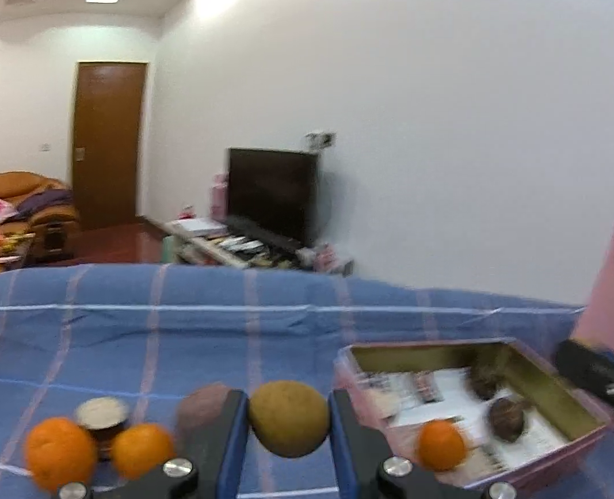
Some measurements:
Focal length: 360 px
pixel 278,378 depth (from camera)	0.278 m
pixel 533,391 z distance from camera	0.276 m
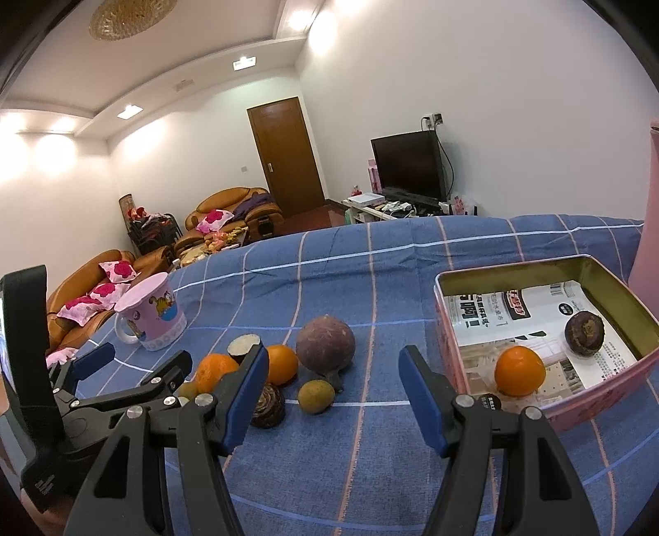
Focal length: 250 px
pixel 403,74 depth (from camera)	1.286 m
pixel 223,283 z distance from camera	0.359 m
